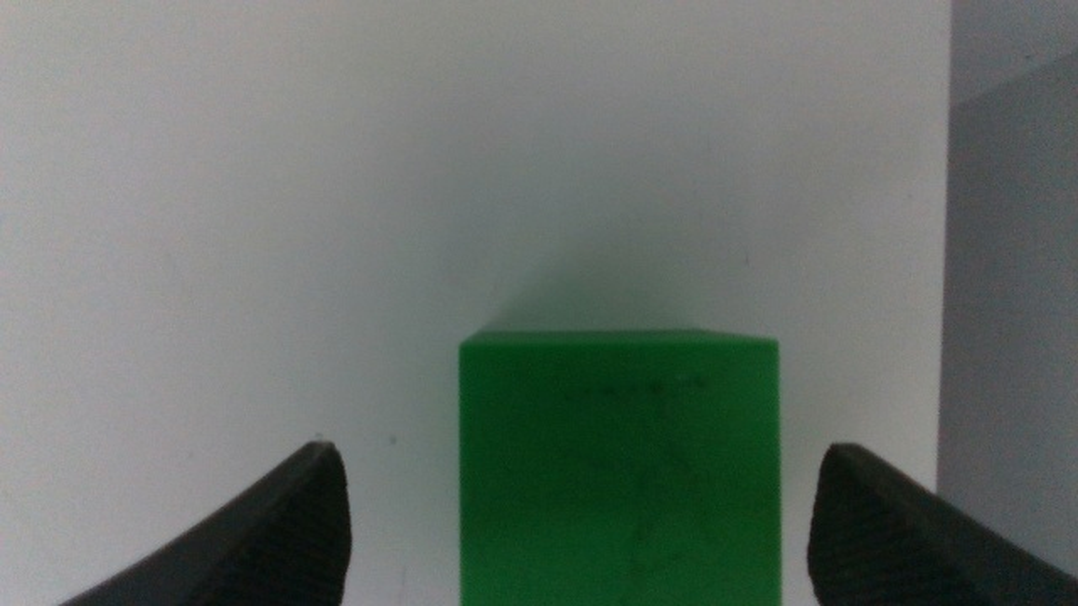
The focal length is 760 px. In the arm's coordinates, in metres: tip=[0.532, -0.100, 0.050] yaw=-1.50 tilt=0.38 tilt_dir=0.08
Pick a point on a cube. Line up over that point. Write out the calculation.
Cube: pixel (619, 463)
Spot straight below the gripper: (581, 504)
Gap right in the image ≈ 0.005 m
Gap up in the image ≈ 0.006 m
Image right, in the arm's axes = (cos(yaw), sin(yaw)) = (cos(-1.50), sin(-1.50)) = (0.071, -0.997)
Image up, in the arm's axes = (-sin(yaw), cos(yaw)) = (0.997, 0.071)
Move = gap right * image right + gap up * image up = 0.005 * (0.071, -0.997) + 0.006 * (0.997, 0.071) = (0.006, -0.005) m
New position = tip + move = (0.532, -0.100) + (0.006, -0.005) = (0.538, -0.105) m
Distance to move = sqrt(0.006^2 + (-0.005)^2) = 0.008 m
Lined up to begin with (within 0.02 m)? 0.008 < 0.02, so yes
